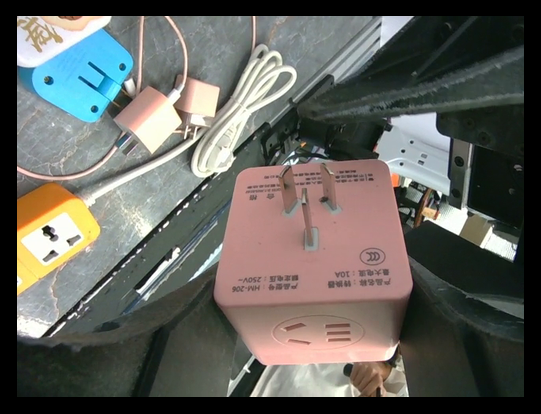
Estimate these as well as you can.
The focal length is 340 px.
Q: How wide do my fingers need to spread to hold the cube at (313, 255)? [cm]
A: 5.8 cm
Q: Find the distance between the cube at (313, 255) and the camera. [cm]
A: 10.9 cm
